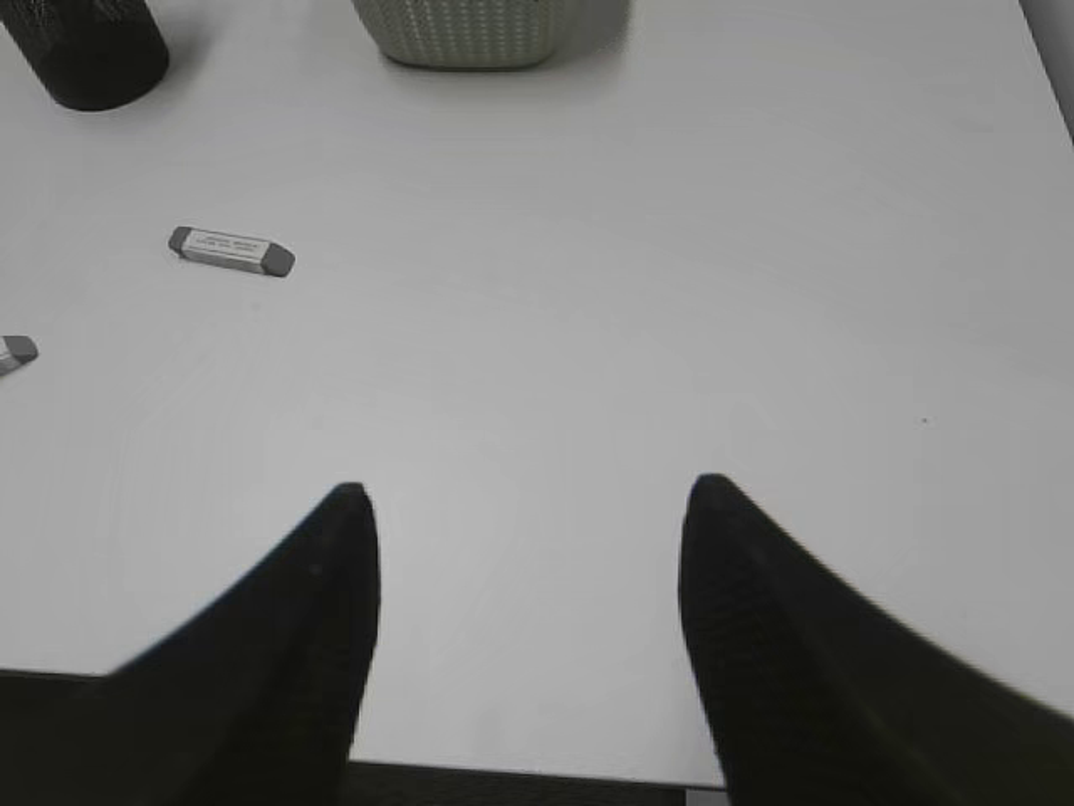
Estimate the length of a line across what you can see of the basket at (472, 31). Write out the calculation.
True size: about 11.8 cm
Edge pixels: (370, 36), (563, 36)
Apparent size = 563 - 370 = 193 px
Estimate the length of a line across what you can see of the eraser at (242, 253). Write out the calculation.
True size: about 6.7 cm
Edge pixels: (168, 242), (294, 262)
Apparent size = sqrt((294 - 168)^2 + (262 - 242)^2) = 128 px
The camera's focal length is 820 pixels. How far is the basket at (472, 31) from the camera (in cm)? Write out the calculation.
Distance = focal length * true size / apparent size = 820 * 11.8 / 193 = 50.1 cm
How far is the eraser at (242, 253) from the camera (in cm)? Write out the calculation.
Distance = focal length * true size / apparent size = 820 * 6.7 / 128 = 42.9 cm
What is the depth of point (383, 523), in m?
0.369
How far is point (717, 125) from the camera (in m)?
0.486
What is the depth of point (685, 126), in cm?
48.6
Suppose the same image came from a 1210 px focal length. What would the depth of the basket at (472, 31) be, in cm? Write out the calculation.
Distance = focal length * true size / apparent size = 1210 * 11.8 / 193 = 74.0 cm
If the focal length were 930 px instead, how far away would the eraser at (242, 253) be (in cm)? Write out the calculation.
Distance = focal length * true size / apparent size = 930 * 6.7 / 128 = 48.7 cm
